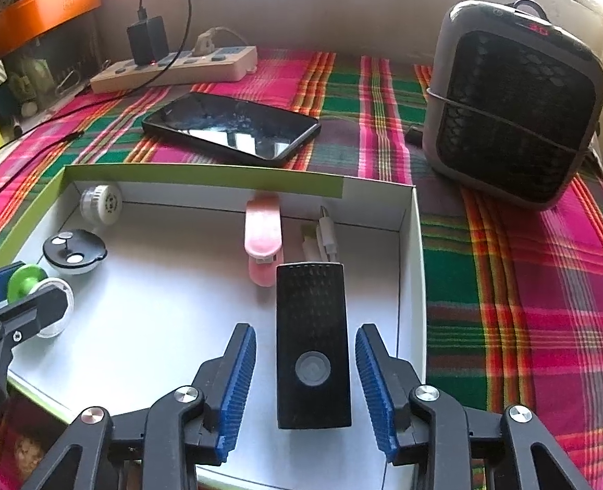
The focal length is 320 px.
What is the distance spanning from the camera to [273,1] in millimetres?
391

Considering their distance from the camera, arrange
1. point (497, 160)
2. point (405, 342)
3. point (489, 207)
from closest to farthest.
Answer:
1. point (405, 342)
2. point (497, 160)
3. point (489, 207)

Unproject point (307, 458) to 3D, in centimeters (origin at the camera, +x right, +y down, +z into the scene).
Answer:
(0.2, 8.6, 11.0)

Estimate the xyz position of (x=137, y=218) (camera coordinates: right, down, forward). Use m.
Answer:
(-0.110, -0.018, 0.196)

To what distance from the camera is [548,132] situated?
0.145 m

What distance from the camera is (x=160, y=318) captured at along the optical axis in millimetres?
151

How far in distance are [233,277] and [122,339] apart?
69 millimetres

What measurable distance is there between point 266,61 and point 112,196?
0.315 m

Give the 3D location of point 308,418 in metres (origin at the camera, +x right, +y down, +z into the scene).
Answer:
(0.003, 0.063, 0.104)

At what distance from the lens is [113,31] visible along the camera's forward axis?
43.7cm

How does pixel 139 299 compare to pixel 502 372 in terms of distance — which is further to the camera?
pixel 139 299

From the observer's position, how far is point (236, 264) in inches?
6.77

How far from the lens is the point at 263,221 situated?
159 mm

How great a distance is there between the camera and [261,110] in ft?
0.885

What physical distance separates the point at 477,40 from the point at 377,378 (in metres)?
0.186

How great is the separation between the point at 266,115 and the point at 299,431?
0.790ft

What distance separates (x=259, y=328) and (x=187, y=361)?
0.038m

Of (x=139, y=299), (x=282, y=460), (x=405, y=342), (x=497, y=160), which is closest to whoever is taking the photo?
(x=282, y=460)

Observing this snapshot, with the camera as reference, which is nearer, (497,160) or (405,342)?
(405,342)

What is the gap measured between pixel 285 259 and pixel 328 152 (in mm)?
108

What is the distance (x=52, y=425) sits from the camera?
109 mm

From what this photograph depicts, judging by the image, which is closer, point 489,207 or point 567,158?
point 567,158

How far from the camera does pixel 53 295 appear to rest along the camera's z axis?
0.126 metres
